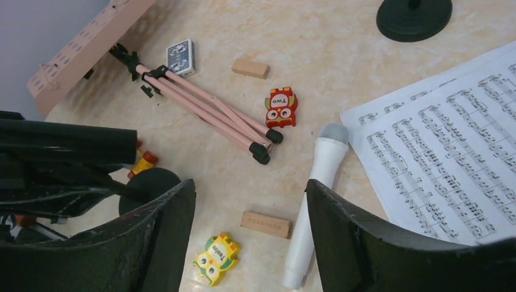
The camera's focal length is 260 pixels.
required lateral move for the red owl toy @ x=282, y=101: Right.
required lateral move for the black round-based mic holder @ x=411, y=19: Right.
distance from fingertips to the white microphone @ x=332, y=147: 24 cm.
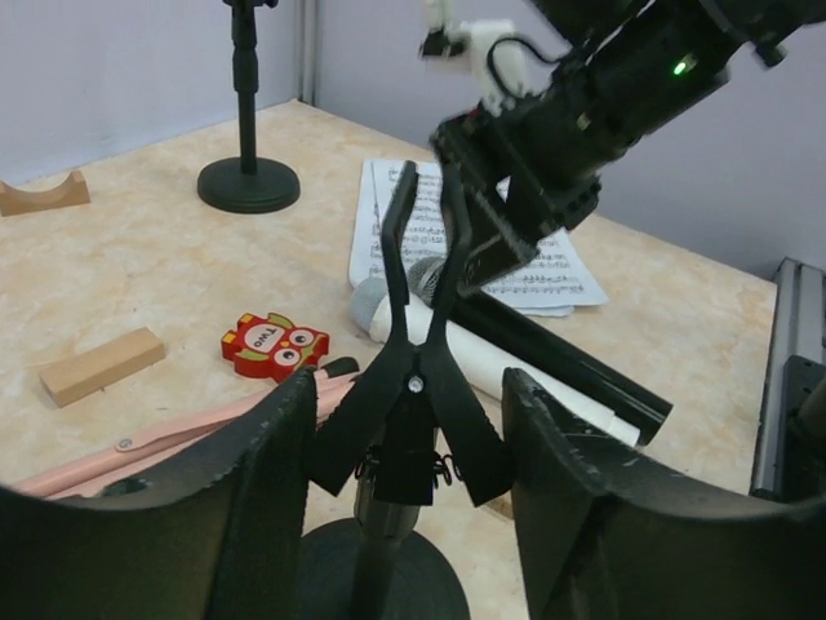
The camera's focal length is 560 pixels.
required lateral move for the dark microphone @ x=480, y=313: Right.
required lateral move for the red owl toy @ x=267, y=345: Left.
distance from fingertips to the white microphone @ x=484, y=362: 27 cm.
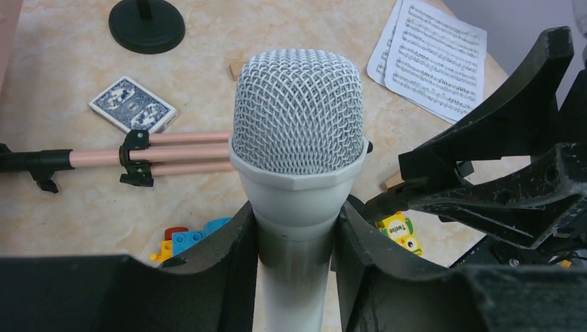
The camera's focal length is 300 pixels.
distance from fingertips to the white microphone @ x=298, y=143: 7 cm.
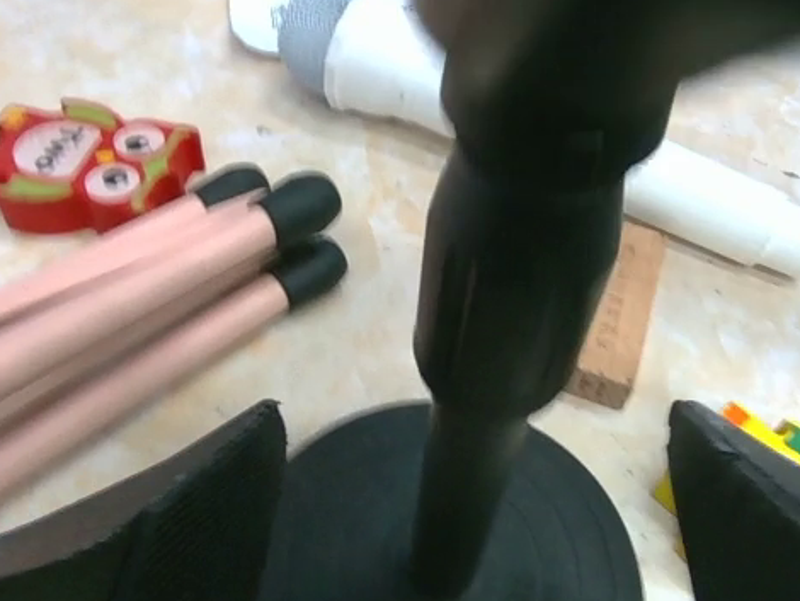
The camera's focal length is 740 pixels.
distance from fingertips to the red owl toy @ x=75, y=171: 19 cm.
